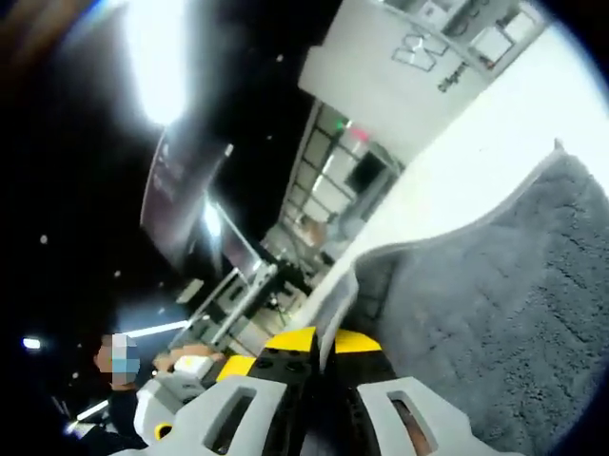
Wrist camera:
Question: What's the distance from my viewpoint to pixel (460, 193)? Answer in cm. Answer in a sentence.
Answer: Pixel (460, 193) is at a depth of 22 cm.

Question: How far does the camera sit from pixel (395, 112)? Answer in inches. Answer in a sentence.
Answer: From the viewpoint of this photo, pixel (395, 112) is 81 in away.

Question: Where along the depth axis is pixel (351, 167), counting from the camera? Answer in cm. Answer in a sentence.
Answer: The distance from the camera to pixel (351, 167) is 366 cm.

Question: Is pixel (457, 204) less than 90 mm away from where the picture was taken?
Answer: No.

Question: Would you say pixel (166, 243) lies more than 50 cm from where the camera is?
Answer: Yes.

